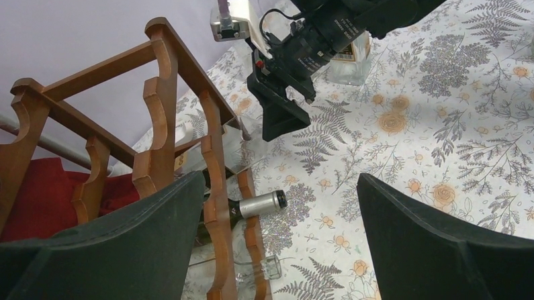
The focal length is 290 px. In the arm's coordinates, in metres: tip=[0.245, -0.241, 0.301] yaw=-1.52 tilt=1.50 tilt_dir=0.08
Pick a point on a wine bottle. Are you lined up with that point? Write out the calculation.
Wine bottle: at (267, 203)
Going straight down, the gripper lands at: (353, 280)
Error right in the picture ≈ -0.107 m
Error up in the picture ≈ 0.105 m
Picture right, in the arm's axes = (cos(yaw), sin(yaw)) = (cos(-1.52), sin(-1.52)) = (0.051, -0.999)
Picture up, in the arm's axes = (-sin(yaw), cos(yaw)) = (0.999, 0.051)
Move = error right × picture right + error up × picture up = -0.107 × (0.051, -0.999) + 0.105 × (0.999, 0.051) = (0.099, 0.112) m
Target = tip + move = (0.245, -0.241) + (0.099, 0.112) = (0.344, -0.129) m
Distance to move = √(0.099² + 0.112²) = 0.149 m
Lined up (within 0.02 m)? 0.149 ≥ 0.02, so no
